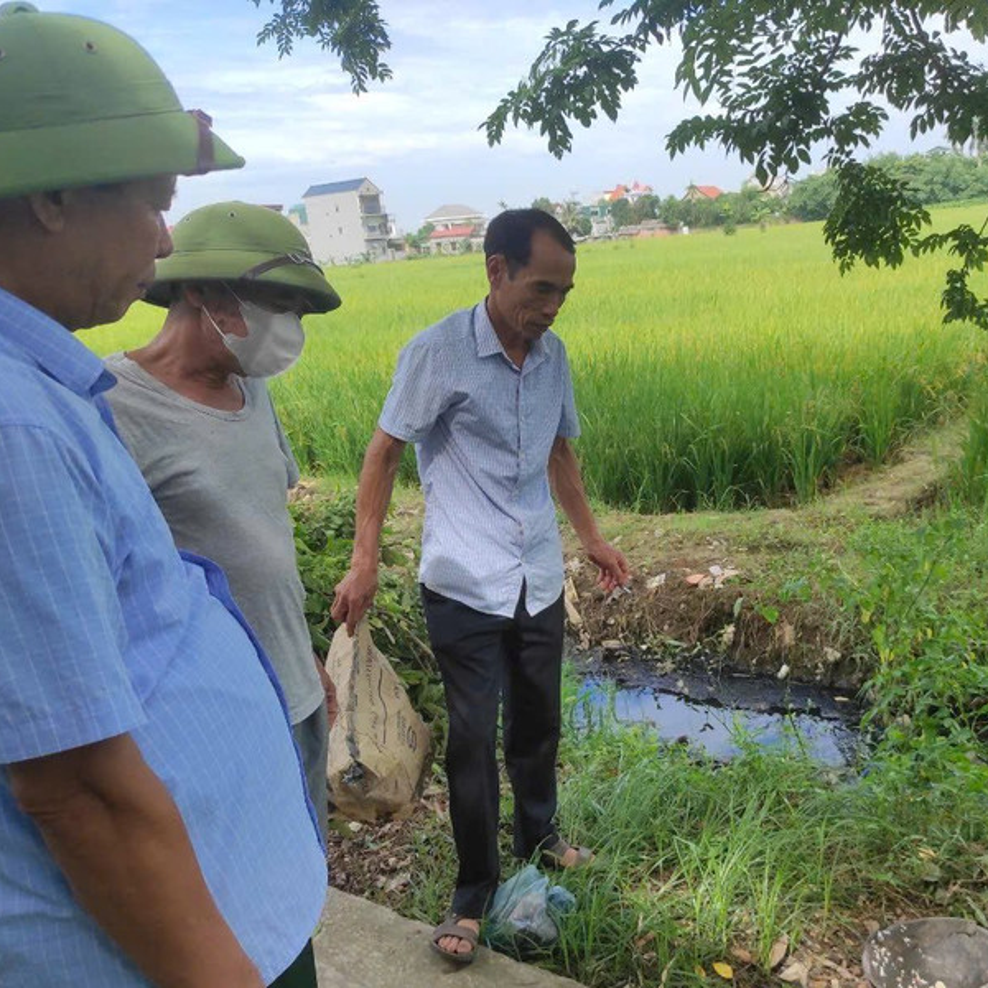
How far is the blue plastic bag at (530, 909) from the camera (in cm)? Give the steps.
Endpoints: (536, 865), (494, 946)
Real size ≈ 21.1 cm
Apparent size = √((536 − 494)² + (946 − 865)²) = 91 px
Focal length ≈ 1030 px
Depth = focal length × real size ÷ apparent size = 1030 × 21.1 ÷ 91 = 238.8 cm
